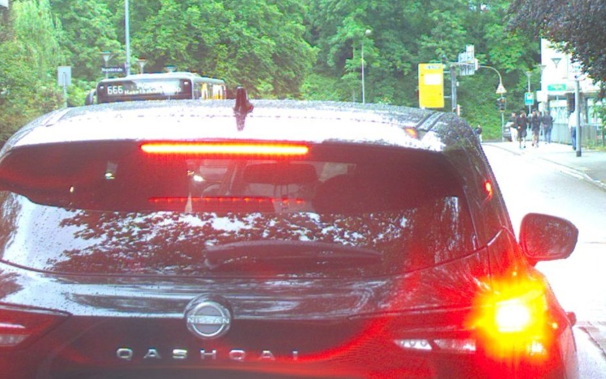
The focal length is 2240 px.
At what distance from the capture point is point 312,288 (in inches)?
202

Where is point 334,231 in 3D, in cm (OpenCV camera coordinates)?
(7, 10, 521)

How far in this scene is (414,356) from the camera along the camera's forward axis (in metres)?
5.16

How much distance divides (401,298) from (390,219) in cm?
29

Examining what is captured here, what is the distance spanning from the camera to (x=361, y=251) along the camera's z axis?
17.0 ft

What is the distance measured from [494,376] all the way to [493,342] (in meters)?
0.08

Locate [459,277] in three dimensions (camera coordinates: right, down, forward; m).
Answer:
(0.37, 0.21, 5.28)

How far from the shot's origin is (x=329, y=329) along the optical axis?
5078 millimetres

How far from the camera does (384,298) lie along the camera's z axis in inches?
205

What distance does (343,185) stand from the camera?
17.2 feet

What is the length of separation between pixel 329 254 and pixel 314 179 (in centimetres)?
18

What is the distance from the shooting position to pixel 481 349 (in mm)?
5195

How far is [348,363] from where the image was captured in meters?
5.15

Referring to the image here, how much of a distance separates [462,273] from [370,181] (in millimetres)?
339

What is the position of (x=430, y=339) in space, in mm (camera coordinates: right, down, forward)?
(295, 346, 5199)

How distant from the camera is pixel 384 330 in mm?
5207
